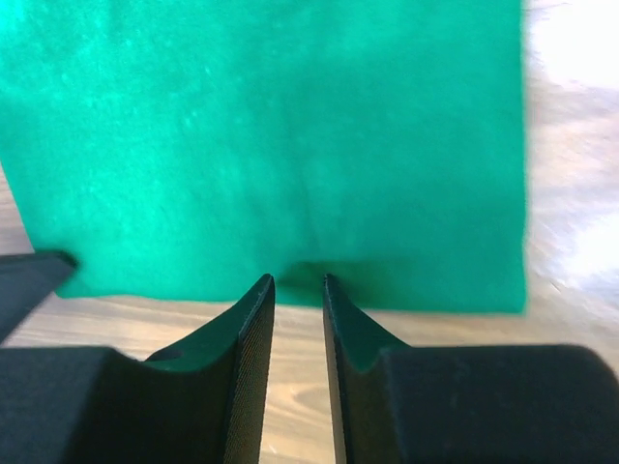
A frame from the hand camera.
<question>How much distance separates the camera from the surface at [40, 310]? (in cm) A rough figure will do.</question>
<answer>26</answer>
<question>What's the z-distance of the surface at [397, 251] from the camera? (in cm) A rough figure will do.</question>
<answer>14</answer>
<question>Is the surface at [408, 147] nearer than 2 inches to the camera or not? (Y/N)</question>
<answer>N</answer>
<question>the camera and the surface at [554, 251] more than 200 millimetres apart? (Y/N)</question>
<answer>N</answer>
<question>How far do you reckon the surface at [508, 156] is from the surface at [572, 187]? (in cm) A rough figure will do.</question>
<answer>2</answer>
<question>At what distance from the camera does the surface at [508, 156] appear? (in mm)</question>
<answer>120</answer>
